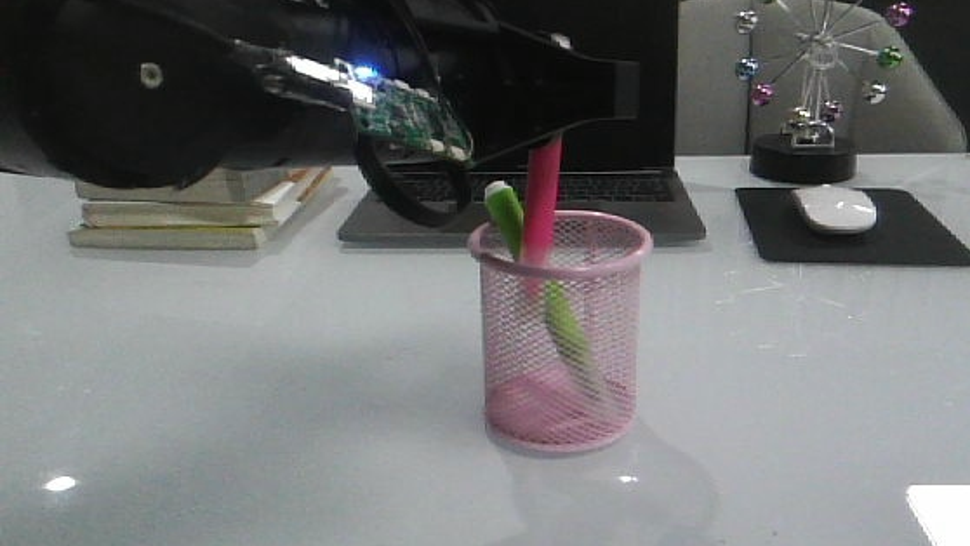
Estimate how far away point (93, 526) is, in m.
0.375
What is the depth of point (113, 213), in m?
0.697
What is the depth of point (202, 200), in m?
0.688
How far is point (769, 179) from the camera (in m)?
0.872
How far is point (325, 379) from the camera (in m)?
0.495
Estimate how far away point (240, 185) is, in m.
0.678
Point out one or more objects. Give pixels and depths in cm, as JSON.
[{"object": "ferris wheel desk toy", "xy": [807, 148], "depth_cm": 87.8}, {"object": "white computer mouse", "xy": [835, 209], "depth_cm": 70.5}]
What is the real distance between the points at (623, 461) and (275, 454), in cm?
17.4
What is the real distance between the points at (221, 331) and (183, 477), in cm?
17.1
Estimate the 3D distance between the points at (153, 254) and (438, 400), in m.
0.356
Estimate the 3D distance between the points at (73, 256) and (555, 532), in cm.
52.8
